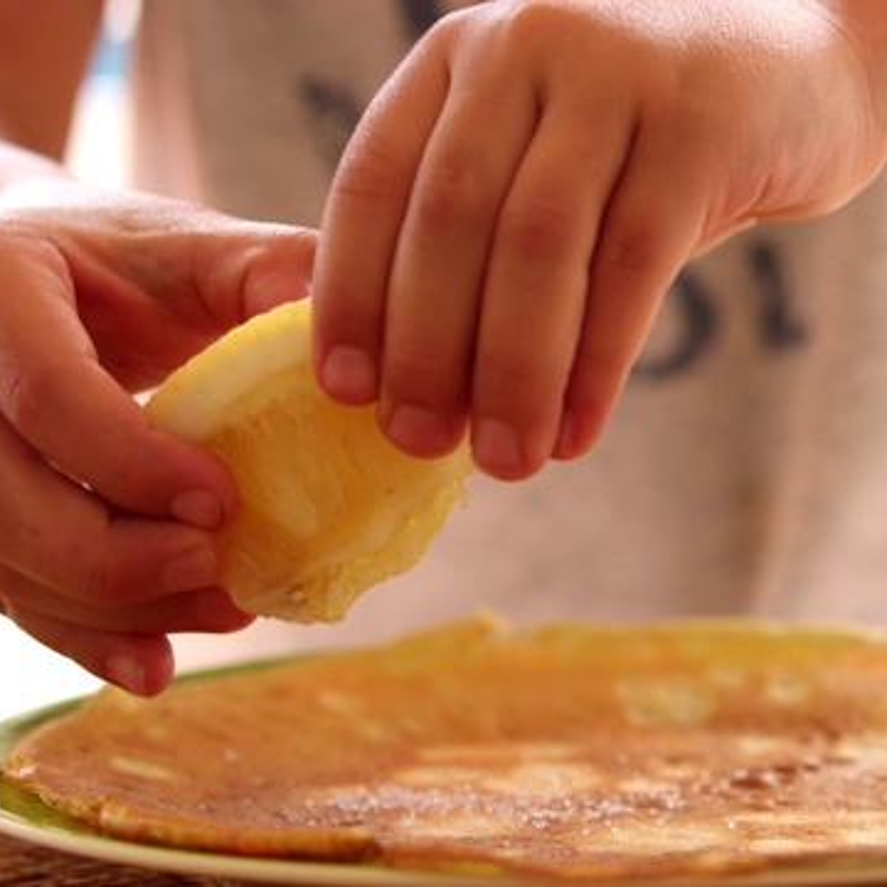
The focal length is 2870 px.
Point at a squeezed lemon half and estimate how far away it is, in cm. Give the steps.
Position in the image: (304, 474)
Edges: (210, 346), (380, 580)
Span in the image = sqrt((380 - 210)^2 + (580 - 346)^2) = 289 px
True span: about 4.4 cm
Depth = focal length * true span / span in the image = 2870 * 4.4 / 289 = 43.7 cm
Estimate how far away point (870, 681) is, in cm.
55.1
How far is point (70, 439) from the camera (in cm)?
42.3
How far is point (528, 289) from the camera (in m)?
0.395
